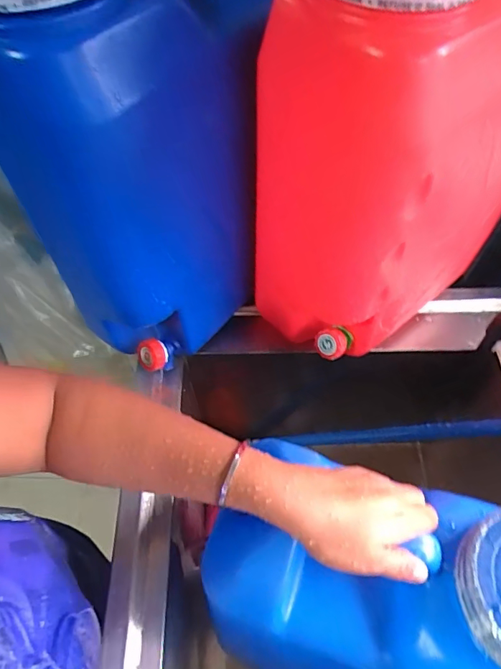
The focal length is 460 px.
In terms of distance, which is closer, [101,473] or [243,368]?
[101,473]

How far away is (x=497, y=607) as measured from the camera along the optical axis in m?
0.32

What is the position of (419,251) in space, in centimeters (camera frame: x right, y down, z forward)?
(16.3, -7.9, 44.5)

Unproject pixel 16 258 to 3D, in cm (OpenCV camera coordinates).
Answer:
(-37.5, -12.1, 74.9)

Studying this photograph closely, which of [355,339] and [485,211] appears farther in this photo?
[355,339]

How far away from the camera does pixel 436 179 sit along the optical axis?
357 mm

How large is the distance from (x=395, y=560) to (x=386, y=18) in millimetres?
357

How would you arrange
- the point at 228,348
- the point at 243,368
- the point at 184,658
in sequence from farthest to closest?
the point at 243,368 → the point at 184,658 → the point at 228,348

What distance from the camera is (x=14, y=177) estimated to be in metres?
0.43

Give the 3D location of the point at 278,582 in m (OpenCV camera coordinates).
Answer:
(0.023, 0.199, 0.367)

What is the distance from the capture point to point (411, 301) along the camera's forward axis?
550 mm

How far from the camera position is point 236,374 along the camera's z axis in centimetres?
104.5

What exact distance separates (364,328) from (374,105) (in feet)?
0.84

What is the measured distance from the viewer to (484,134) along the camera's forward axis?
369mm

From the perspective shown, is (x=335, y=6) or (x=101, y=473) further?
(x=101, y=473)

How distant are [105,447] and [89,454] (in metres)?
0.01

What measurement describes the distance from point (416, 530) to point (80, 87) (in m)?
0.39

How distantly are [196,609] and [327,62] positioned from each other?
81.3 cm

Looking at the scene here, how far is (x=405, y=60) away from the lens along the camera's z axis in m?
0.30

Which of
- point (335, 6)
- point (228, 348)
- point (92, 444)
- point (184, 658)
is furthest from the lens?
point (184, 658)

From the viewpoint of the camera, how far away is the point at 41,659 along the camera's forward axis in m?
0.26

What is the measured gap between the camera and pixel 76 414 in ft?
1.15

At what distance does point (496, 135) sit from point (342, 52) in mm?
167
